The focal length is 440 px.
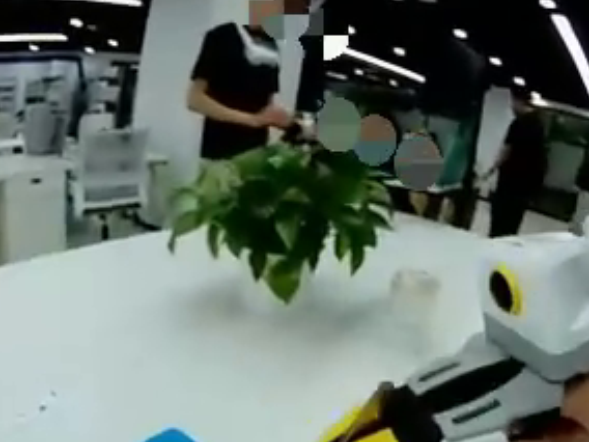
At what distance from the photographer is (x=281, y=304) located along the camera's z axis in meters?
0.858

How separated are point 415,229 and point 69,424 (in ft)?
4.502

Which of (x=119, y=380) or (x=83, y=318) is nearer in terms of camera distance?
(x=119, y=380)

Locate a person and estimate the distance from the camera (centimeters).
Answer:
(251,71), 170.8 centimeters

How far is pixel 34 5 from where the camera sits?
4327 mm

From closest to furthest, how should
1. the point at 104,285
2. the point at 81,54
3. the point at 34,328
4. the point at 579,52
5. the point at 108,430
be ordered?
the point at 108,430 < the point at 34,328 < the point at 104,285 < the point at 579,52 < the point at 81,54

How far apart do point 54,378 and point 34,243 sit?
86.66 inches

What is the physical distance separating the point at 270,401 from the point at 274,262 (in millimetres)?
249

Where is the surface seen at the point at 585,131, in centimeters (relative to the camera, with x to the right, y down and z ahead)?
(368.5, -132.5, 471.5)

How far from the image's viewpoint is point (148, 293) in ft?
2.746

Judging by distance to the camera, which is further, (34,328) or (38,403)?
(34,328)

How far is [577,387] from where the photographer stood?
0.180 meters

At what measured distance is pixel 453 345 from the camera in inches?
29.65

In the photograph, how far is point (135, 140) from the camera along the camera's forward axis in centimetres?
273.7

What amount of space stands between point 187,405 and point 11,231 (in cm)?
231.7

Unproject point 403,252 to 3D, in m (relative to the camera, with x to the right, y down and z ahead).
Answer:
(0.329, 0.091, 1.298)

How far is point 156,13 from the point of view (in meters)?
3.369

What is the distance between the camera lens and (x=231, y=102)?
5.660 ft
